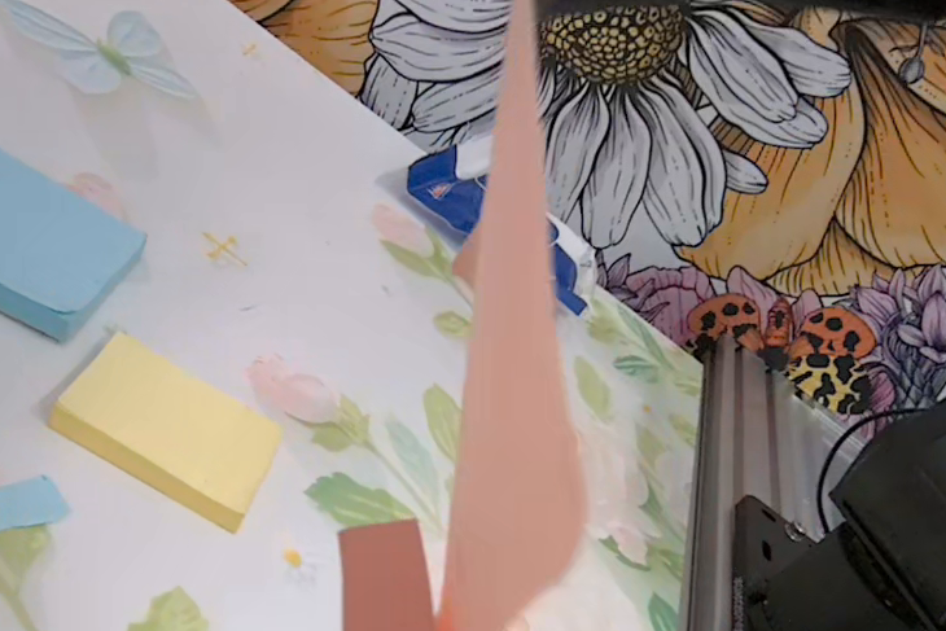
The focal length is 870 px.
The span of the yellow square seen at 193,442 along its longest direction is 7.7 cm.
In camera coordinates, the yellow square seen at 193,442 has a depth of 33.3 cm.
